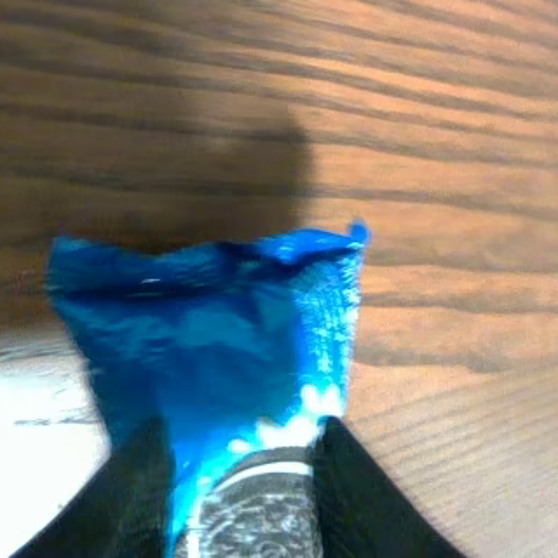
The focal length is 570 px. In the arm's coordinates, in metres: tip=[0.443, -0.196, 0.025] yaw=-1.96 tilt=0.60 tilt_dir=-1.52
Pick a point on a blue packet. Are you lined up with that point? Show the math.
Blue packet: pixel (210, 325)
Going straight down, the gripper lands at: (231, 445)
Gap right in the picture ≈ 0.001 m
Gap up in the picture ≈ 0.018 m
Picture right, in the arm's axes = (cos(yaw), sin(yaw)) = (cos(-1.96), sin(-1.96)) = (-0.379, -0.925)
Picture up, in the arm's axes = (-sin(yaw), cos(yaw)) = (0.925, -0.379)
Move = gap right · picture right + gap up · picture up = 0.001 · (-0.379, -0.925) + 0.018 · (0.925, -0.379) = (0.016, -0.008) m
Goal = tip + move = (0.443, -0.196) + (0.016, -0.008) = (0.459, -0.204) m
Length of the move = √(0.016² + (-0.008)²) = 0.018 m
Lined up (within 0.02 m)? 0.018 < 0.02, so yes
